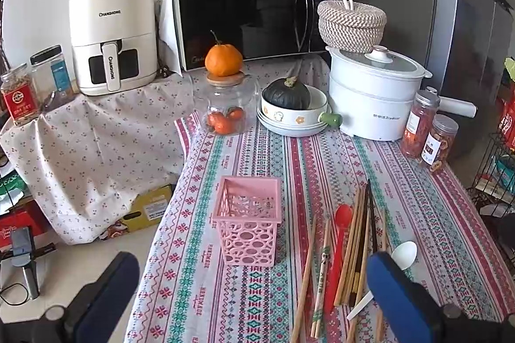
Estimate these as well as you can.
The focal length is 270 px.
**Question:** Someone says the white spoon at (404, 254) is farther from the camera than the squash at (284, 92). Are they right?
[A] yes [B] no
**Answer:** [B] no

**Question:** When the white spoon at (404, 254) is spotted before the squash during a straight side-to-side glance across the photo, toward which side, right or left, is the glance moving?
[A] right [B] left
**Answer:** [B] left

**Question:** After exchanging the two side halves of this picture, would the left half contain the red spoon at (343, 216)?
[A] no [B] yes
**Answer:** [B] yes

**Question:** If the arm picks up the white spoon at (404, 254) and sets it down on the squash, is its sideways motion in the image leftward?
[A] yes [B] no
**Answer:** [A] yes

**Question:** If pixel size alone were used to judge real size, would that method overestimate or underestimate the squash relative to the white spoon at (404, 254)?
[A] overestimate [B] underestimate
**Answer:** [B] underestimate

